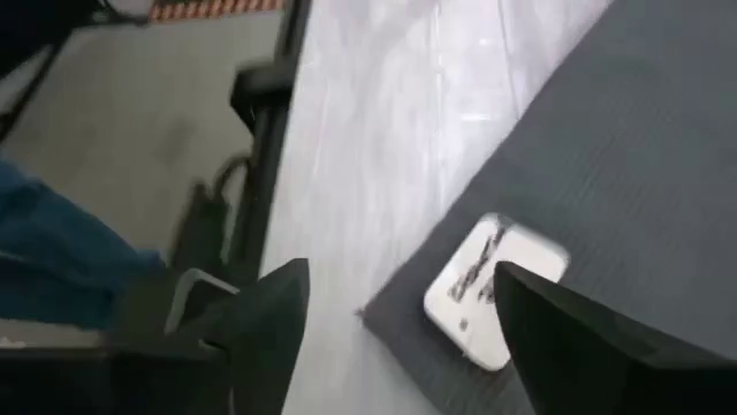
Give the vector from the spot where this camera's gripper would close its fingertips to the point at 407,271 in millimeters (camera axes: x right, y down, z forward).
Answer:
(5, 8, 49)

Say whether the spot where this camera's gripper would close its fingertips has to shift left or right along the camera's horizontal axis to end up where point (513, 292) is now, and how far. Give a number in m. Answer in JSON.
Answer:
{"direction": "right", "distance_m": 0.025}

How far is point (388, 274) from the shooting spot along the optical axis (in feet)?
0.518

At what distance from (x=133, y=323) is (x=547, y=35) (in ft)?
0.780

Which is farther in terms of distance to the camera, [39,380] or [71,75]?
[71,75]

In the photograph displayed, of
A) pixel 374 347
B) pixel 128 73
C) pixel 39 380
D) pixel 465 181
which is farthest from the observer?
pixel 128 73

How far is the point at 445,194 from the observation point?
0.562 ft

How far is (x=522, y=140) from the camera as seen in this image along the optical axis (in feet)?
0.586

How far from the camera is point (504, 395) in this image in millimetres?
132

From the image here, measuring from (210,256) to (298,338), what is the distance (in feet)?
0.245

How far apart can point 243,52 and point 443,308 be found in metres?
1.576

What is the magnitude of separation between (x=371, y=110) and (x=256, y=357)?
15.6cm

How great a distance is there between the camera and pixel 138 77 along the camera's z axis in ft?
5.034

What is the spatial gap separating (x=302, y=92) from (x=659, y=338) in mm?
192

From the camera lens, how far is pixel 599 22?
8.08 inches

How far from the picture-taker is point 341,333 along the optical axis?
150 millimetres

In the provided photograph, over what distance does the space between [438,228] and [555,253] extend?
1.91 inches

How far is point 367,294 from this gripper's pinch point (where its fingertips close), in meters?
0.051

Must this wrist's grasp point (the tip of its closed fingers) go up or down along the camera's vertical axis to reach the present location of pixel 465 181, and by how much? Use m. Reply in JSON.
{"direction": "up", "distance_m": 0.031}

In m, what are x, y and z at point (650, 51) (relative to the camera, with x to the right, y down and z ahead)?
(0.145, -0.082, 0.191)

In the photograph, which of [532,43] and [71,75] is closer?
[532,43]

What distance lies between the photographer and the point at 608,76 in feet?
0.616

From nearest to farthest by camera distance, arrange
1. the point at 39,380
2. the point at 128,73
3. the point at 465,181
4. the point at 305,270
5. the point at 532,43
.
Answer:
the point at 39,380 < the point at 305,270 < the point at 465,181 < the point at 532,43 < the point at 128,73

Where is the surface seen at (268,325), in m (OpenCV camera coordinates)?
(-0.020, 0.023, 0.072)

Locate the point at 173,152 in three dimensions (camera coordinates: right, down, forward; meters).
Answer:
(-0.685, -0.198, 1.294)

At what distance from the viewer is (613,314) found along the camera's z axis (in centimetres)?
7.3
